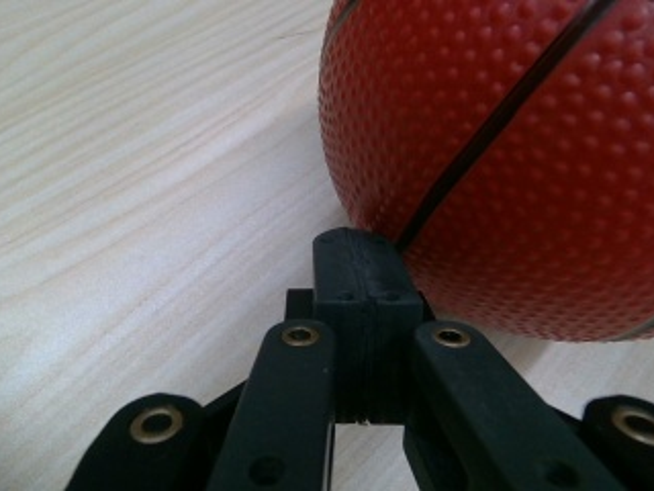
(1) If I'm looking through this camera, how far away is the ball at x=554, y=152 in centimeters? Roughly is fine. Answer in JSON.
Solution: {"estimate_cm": 8}
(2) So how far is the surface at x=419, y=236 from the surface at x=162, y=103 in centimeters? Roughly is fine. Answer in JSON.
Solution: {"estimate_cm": 14}
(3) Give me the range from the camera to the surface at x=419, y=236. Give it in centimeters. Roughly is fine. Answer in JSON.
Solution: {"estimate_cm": 9}
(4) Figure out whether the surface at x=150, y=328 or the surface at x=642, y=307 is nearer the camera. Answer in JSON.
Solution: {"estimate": "surface at x=642, y=307"}
